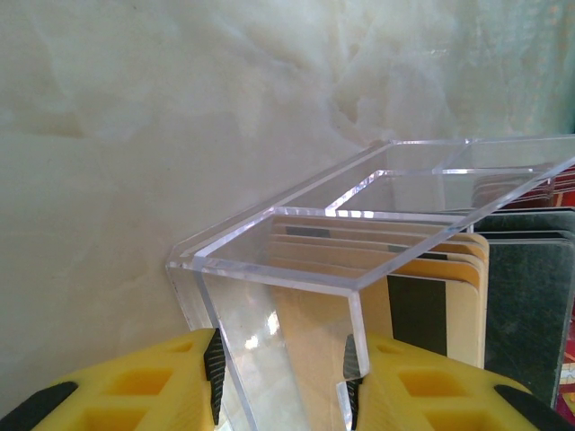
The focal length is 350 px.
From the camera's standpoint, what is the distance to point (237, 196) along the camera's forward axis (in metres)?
0.099

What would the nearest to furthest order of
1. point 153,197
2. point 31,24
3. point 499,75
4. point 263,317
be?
1. point 31,24
2. point 153,197
3. point 263,317
4. point 499,75

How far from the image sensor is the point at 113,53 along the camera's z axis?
0.238 ft

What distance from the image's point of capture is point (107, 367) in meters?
0.069

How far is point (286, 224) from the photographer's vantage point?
3.92 inches

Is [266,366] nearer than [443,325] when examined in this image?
No

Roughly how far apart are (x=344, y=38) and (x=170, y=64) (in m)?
0.060

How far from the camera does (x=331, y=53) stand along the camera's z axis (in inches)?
4.36

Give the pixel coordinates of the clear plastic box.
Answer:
[296, 211]

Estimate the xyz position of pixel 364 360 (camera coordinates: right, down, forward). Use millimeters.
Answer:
(17, 29, 72)

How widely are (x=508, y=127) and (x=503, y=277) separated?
6.62 inches

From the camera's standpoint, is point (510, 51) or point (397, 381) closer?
point (397, 381)

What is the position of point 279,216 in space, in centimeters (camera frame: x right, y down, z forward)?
(0.0, 0.0, 10.3)

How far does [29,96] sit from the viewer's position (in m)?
0.065

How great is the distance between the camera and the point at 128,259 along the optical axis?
83 millimetres

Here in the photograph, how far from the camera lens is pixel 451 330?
8.1 cm

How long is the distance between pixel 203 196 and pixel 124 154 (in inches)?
0.87

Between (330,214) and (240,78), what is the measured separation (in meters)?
0.044
